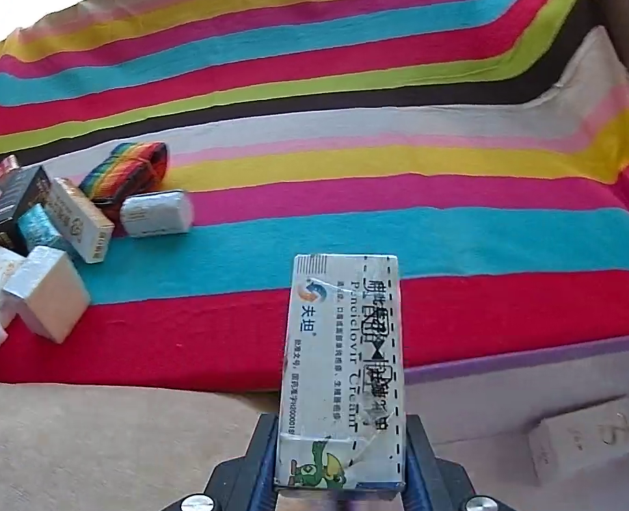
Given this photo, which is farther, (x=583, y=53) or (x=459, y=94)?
(x=459, y=94)

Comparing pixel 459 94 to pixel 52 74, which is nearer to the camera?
pixel 459 94

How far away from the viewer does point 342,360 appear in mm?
110

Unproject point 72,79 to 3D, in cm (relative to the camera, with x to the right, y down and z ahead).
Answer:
(-36.6, -28.1, 52.8)

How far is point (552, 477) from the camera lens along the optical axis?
0.220m

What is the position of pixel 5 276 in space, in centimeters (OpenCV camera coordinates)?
(-22.1, 0.6, 24.3)

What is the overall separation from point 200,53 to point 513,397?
55.3 cm

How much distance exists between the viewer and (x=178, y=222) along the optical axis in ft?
0.905

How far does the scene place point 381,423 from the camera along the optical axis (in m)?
0.098

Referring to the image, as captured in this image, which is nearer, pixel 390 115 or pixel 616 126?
pixel 616 126

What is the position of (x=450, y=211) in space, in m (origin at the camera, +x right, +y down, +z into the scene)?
(0.094, -0.032, 0.285)

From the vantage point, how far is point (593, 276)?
23.4 centimetres

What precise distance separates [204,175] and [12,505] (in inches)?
11.10

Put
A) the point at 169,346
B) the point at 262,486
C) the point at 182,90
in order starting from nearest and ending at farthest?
the point at 262,486, the point at 169,346, the point at 182,90

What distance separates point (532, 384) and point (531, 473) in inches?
3.44

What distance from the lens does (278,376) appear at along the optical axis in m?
0.208

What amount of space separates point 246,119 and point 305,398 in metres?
0.362

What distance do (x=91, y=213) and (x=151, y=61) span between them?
380 millimetres

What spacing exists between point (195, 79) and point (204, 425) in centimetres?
46.4

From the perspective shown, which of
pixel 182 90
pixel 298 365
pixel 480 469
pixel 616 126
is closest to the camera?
pixel 298 365

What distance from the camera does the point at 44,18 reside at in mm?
539

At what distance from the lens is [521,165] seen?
0.326 metres

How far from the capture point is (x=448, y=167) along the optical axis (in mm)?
325
